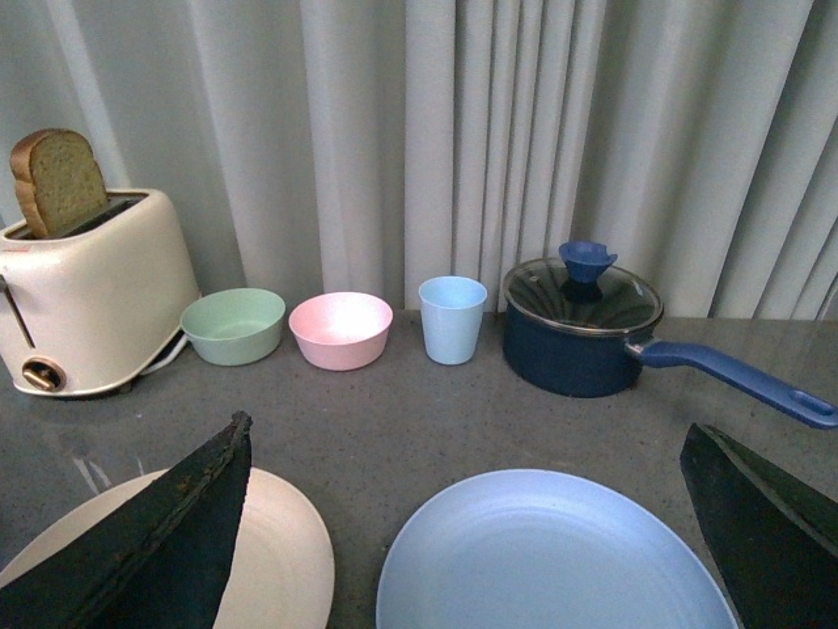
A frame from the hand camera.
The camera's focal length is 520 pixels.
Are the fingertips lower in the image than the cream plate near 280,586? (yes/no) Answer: No
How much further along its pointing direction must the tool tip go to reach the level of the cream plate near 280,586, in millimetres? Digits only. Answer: 136
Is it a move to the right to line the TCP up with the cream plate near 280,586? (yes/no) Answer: No
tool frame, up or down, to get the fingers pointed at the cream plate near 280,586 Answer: down
